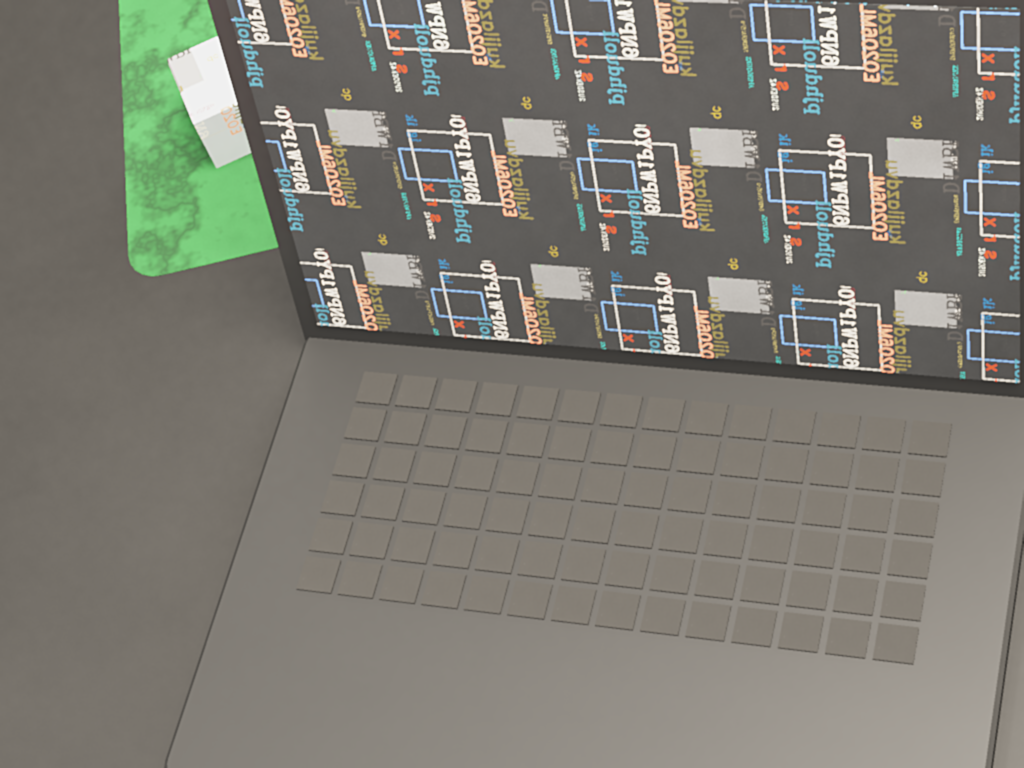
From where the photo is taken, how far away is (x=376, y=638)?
0.94 m

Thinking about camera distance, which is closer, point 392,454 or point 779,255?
point 779,255

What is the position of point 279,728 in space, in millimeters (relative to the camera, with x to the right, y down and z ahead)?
(-96, 142, 931)

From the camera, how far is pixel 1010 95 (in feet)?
2.74

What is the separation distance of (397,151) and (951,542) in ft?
0.91

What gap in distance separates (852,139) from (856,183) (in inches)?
0.85

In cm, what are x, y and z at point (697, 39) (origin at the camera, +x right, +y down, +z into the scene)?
(7.1, -13.1, 85.9)

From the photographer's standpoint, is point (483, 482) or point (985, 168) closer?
point (985, 168)

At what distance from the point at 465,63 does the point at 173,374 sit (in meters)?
0.25

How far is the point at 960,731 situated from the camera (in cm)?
86.7

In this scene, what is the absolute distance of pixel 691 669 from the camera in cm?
90.6

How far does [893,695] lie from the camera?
881mm

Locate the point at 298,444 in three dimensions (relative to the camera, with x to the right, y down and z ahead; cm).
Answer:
(-9.5, 2.7, 100.7)

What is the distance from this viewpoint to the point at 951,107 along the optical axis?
33.37 inches

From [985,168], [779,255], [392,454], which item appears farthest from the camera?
[392,454]

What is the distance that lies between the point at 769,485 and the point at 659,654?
0.289 feet

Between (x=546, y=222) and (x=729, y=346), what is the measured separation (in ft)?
0.32

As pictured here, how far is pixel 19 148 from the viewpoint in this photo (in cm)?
116.0

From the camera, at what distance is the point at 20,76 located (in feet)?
3.90

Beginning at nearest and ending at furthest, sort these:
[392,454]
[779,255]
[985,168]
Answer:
[985,168] < [779,255] < [392,454]

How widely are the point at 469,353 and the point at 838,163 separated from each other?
21.0 cm

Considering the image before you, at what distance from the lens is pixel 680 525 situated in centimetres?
94.1

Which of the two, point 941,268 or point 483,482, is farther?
point 483,482
